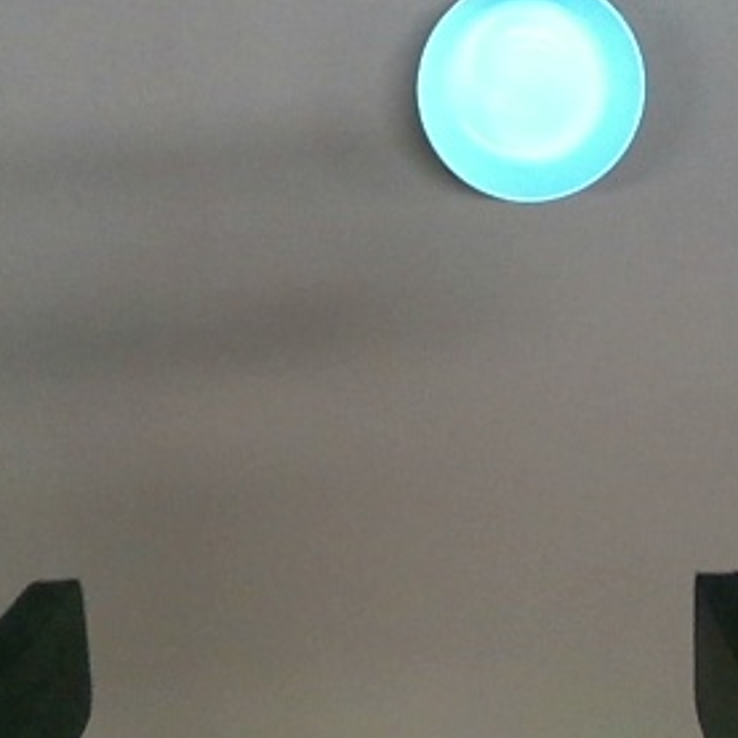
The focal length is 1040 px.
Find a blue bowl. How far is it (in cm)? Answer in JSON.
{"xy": [534, 65], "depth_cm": 58.0}
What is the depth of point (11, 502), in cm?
64.4
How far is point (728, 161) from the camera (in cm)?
59.7
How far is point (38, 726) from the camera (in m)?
0.132
